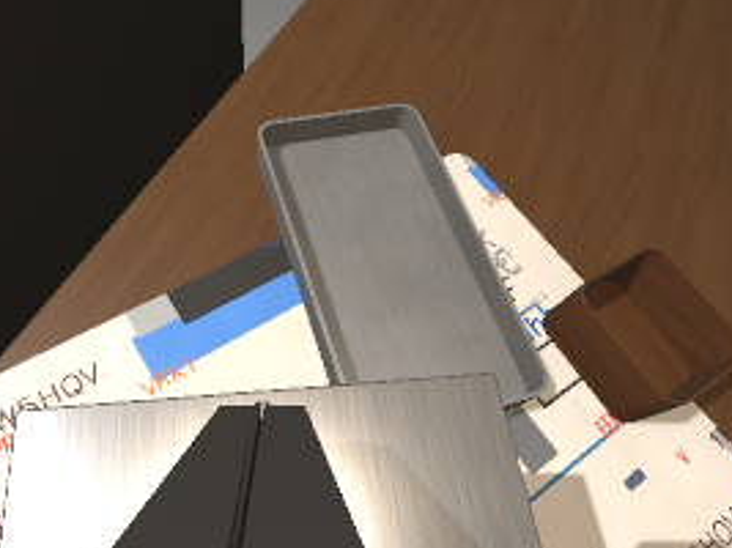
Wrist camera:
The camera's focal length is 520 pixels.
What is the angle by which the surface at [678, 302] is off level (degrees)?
90
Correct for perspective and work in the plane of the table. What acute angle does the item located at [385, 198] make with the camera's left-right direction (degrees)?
70
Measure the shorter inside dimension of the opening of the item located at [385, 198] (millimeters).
115
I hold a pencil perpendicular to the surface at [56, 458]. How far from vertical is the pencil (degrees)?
0
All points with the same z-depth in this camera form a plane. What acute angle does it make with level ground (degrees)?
32
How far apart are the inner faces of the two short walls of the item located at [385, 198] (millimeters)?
222
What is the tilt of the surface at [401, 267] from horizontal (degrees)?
0
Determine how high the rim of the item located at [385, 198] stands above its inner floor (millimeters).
22
